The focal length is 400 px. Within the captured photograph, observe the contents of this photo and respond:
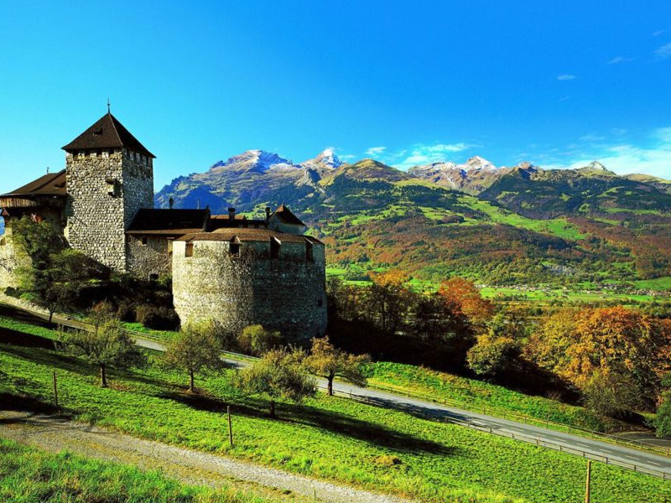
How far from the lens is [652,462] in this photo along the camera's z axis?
1042 inches

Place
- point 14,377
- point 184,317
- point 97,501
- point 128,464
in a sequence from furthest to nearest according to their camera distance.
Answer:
point 184,317, point 14,377, point 128,464, point 97,501

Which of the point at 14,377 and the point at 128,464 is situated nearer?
the point at 128,464

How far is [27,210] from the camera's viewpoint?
43.6 meters

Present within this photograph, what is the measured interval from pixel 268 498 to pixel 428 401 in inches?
1002

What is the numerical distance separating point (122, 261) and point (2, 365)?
23.5 meters

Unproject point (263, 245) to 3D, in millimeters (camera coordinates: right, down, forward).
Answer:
(-6998, -576, 39094)

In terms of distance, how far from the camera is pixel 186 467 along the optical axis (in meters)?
13.4

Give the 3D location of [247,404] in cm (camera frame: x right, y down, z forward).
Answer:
(-553, 968, 2525)

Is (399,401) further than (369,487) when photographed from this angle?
Yes

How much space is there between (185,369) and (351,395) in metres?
13.3

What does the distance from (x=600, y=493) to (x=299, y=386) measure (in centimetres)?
1606

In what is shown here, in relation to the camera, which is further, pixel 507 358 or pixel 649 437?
pixel 507 358

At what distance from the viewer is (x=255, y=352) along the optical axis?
120ft

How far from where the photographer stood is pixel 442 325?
52.6 m

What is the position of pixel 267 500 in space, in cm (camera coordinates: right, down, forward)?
(-187, 692, 1111)

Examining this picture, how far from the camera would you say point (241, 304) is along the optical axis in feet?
127

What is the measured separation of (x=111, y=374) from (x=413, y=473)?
19503 millimetres

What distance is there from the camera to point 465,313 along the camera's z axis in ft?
179

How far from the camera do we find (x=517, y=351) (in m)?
44.8

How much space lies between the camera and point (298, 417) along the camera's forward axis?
24.4 meters

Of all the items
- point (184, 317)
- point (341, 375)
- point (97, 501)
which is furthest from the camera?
point (184, 317)

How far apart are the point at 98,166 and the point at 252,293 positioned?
2186 centimetres
